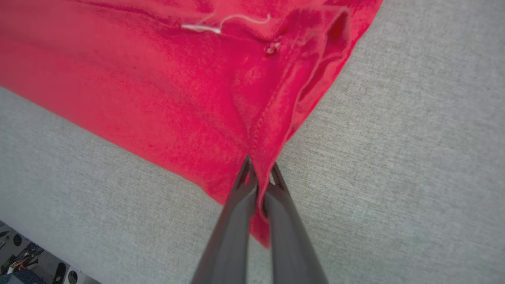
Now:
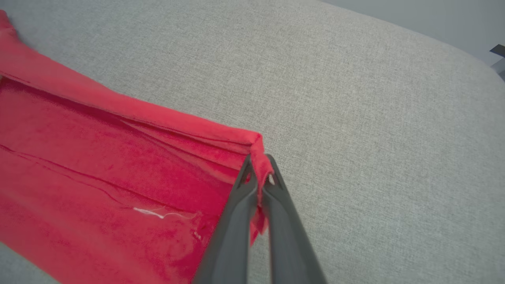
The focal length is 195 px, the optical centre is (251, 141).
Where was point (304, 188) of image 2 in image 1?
[406, 98]
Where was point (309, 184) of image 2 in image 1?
[414, 91]
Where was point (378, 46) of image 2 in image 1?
out of view
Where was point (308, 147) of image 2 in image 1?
[410, 35]
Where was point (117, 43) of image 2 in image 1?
out of view
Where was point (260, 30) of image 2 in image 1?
out of view
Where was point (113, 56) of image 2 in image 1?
out of view
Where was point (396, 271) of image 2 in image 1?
out of view
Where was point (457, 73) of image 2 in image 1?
out of view
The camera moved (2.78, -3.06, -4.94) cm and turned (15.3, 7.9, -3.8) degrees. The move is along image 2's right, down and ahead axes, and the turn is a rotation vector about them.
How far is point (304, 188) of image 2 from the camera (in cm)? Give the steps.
Match in image 1: (406, 98)
Lens distortion: small
Without the rotation = (406, 98) rotated by (-15.3, -7.9, 3.8) degrees = (365, 161)
Parallax in x = 365 - 304 = 61 px
Pixels from centre = 365 - 251 = 114 px
Depth = (focal length · move right - pixels from centre · move ahead) / parallax = (195 · 2.78 - 114 · (-4.94)) / 61 = (542.1 - (-563.16)) / 61 = 1105.26 / 61 = 18.1 cm
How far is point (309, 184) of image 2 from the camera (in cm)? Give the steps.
Match in image 1: (414, 91)
Lens distortion: small
Without the rotation = (414, 91) rotated by (-15.3, -7.9, 3.8) degrees = (371, 155)
Parallax in x = 371 - 309 = 62 px
Pixels from centre = 371 - 251 = 120 px
Depth = (focal length · move right - pixels from centre · move ahead) / parallax = (195 · 2.78 - 120 · (-4.94)) / 62 = (542.1 - (-592.8)) / 62 = 1134.9 / 62 = 18.3 cm
